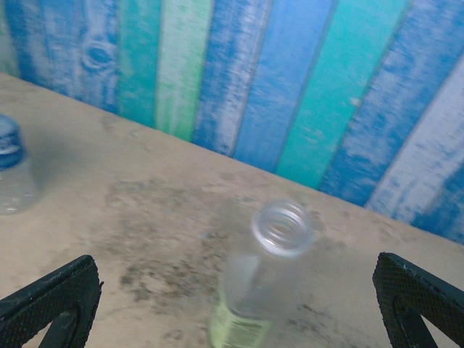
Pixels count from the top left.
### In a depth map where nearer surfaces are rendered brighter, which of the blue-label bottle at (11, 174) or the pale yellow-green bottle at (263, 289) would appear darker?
The blue-label bottle

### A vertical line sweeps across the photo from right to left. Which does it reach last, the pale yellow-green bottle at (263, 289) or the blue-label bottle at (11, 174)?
The blue-label bottle

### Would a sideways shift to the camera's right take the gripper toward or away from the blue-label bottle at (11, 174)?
Away from

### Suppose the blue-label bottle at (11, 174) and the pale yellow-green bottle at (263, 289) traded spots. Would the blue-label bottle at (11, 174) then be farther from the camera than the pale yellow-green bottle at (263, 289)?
No

